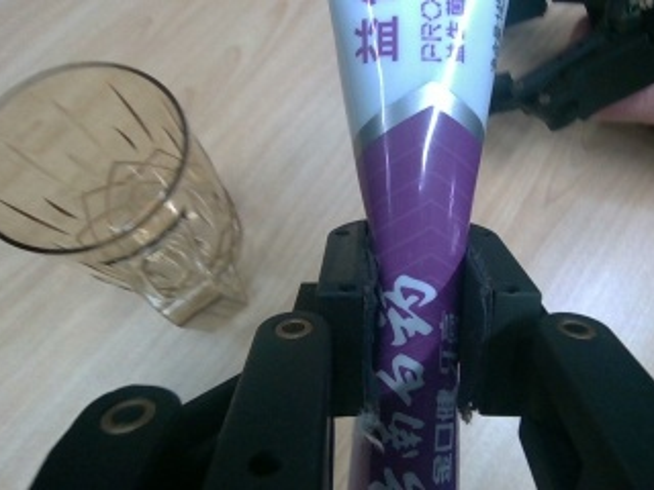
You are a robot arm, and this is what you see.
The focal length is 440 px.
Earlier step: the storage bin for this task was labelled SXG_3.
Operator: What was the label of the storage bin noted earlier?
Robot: SXG_3
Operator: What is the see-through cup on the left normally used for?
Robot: Holding drinks.
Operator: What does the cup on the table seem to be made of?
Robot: It seems to be made of clear, amber-tinted glass or plastic.
Operator: Let me check the distance from the surface at (x=405, y=80) to the surface at (x=82, y=215). [cm]
Robot: about 20.1 centimeters
Operator: distance between the surface at (x=154, y=327) and the tube near (x=415, y=235)? [cm]
Robot: about 20.0 centimeters
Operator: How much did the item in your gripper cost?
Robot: Can't tell from the photo.
